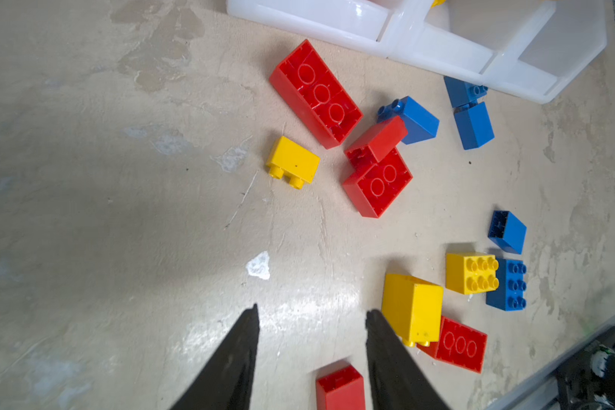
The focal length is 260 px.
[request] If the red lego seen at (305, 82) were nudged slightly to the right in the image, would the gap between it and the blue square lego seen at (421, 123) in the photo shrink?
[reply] yes
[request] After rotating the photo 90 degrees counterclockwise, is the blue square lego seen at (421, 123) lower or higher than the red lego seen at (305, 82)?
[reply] higher
